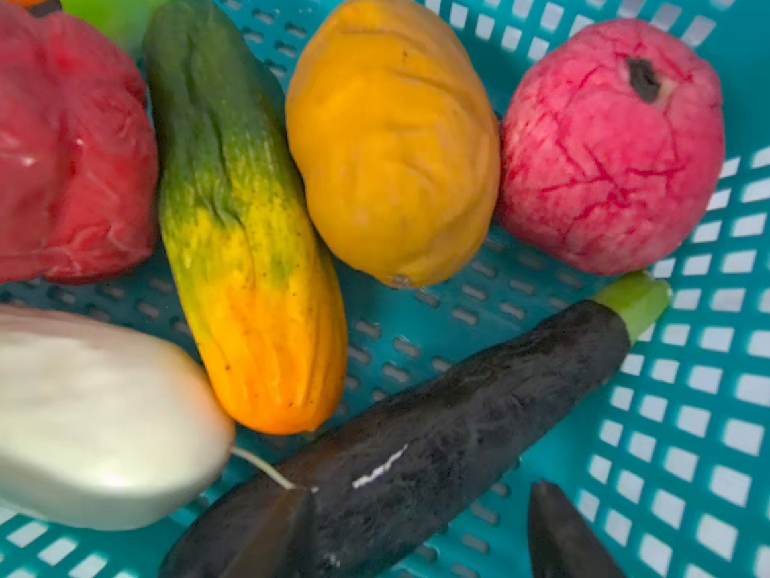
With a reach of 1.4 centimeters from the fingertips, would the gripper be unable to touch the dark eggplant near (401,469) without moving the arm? yes
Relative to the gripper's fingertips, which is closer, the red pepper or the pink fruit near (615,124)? the pink fruit
